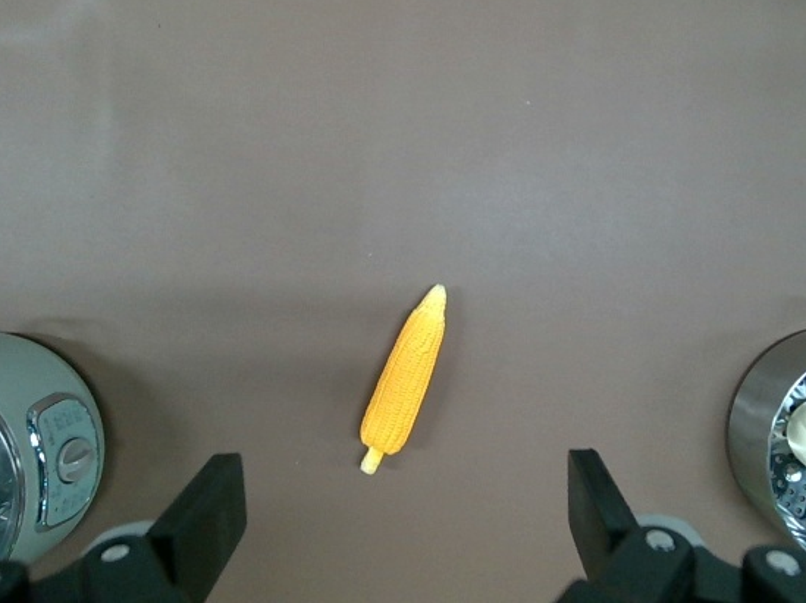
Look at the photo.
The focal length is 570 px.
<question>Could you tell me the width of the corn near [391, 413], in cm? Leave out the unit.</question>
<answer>4.7</answer>
